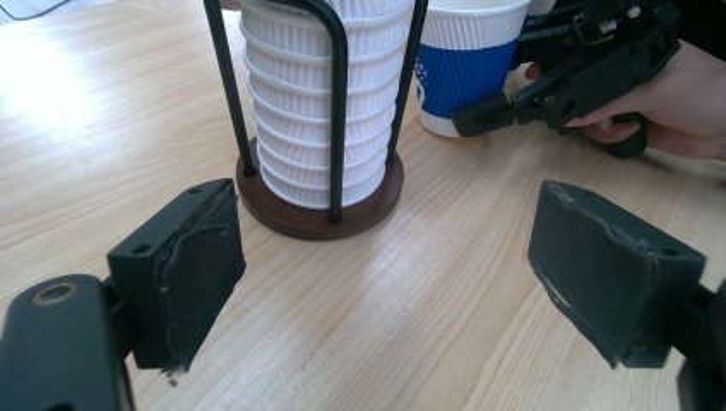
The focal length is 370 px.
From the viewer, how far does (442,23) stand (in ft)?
0.758

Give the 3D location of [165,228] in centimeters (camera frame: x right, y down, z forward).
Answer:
(-3.9, 0.5, 7.4)

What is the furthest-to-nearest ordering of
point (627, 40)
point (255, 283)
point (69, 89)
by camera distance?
point (69, 89)
point (627, 40)
point (255, 283)

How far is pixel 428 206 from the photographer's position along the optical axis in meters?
0.241

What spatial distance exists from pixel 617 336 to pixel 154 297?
0.296 feet

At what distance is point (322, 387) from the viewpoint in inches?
6.34

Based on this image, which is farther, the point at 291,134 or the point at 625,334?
the point at 291,134

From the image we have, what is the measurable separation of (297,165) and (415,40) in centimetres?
8.8

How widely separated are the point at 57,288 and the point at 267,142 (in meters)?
0.137

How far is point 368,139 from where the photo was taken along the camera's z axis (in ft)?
0.616

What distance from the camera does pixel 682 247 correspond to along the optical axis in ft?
0.220

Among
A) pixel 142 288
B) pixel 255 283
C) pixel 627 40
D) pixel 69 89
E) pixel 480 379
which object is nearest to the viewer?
pixel 142 288

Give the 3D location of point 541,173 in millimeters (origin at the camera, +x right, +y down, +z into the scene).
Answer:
(135, -23, 276)

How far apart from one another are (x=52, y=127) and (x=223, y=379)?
0.741ft

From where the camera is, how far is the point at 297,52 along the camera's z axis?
148mm

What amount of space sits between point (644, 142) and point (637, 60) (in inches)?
3.59

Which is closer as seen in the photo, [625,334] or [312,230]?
[625,334]

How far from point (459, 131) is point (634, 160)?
161mm

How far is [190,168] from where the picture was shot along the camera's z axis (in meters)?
0.244

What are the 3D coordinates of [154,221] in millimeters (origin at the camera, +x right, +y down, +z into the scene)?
(-43, 4, 76)

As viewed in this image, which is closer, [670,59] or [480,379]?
[480,379]

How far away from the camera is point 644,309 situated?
0.224 ft

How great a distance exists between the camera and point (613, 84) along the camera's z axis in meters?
0.220
